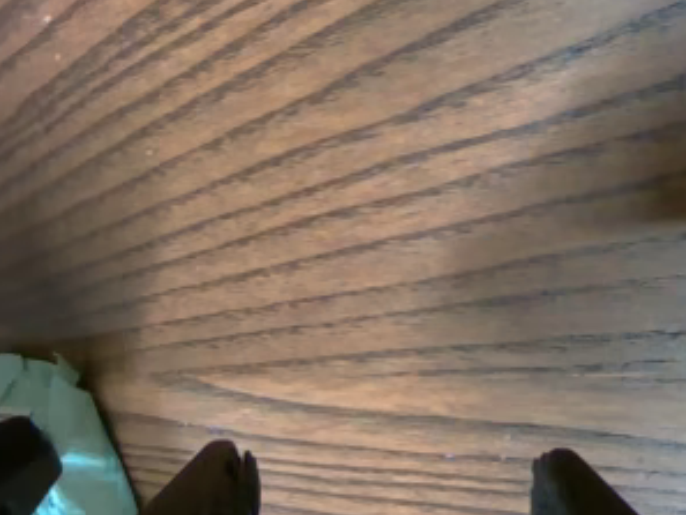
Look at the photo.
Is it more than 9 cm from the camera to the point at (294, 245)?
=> Yes
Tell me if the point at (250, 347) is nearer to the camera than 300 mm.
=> Yes
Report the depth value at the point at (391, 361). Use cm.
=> Roughly 15.7 cm
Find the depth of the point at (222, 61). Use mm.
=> Roughly 152 mm
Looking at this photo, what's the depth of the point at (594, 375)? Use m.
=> Roughly 0.131 m
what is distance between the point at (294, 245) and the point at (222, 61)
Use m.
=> Roughly 0.041 m
